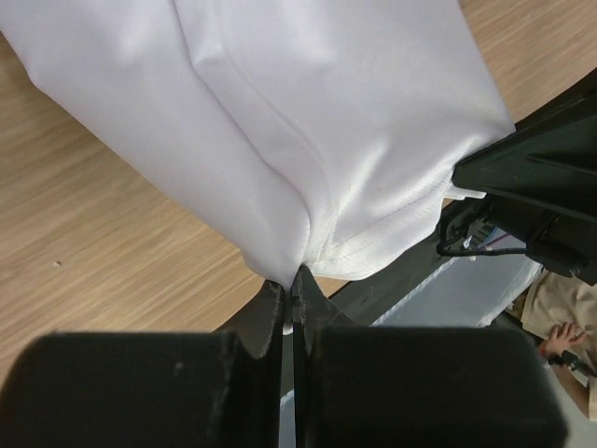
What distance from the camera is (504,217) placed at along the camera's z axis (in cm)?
43.5

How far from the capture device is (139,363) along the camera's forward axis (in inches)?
1.25

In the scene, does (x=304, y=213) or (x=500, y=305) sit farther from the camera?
(x=500, y=305)

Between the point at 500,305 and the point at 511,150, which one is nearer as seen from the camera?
the point at 511,150

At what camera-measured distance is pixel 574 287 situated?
128.2cm

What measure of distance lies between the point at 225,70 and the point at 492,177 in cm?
14.3

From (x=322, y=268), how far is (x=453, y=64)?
0.428 feet

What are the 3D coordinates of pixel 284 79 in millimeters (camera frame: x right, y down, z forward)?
(-7, -69, 173)

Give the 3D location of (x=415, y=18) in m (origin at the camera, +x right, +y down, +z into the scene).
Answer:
(0.061, -0.109, 0.190)

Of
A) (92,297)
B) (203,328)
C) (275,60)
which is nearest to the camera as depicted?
(275,60)

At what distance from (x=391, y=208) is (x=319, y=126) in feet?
0.173

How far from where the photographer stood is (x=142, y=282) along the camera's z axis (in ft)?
0.724

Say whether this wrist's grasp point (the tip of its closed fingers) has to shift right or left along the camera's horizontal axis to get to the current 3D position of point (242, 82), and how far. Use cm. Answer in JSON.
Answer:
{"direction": "left", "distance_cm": 2.3}

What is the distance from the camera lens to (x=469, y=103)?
0.616ft

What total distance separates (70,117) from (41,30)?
35 mm

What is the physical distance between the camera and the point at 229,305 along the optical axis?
280 millimetres

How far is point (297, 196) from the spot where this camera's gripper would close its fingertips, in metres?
0.030

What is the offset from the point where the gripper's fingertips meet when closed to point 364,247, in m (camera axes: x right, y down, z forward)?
(0.033, -0.008, 0.020)

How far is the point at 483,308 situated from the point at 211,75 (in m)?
0.753

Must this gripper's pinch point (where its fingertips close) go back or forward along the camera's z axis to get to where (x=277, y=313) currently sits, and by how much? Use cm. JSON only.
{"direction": "back", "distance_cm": 5.6}

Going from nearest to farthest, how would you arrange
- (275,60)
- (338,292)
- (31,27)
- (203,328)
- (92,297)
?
(31,27)
(275,60)
(92,297)
(203,328)
(338,292)

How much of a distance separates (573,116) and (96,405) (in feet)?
0.658

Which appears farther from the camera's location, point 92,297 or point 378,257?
point 92,297

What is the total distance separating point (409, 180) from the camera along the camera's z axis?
0.173 meters

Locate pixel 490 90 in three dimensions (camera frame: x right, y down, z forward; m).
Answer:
(0.099, -0.071, 0.189)

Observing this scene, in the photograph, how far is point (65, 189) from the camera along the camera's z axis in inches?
6.58

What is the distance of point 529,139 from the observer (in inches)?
6.75
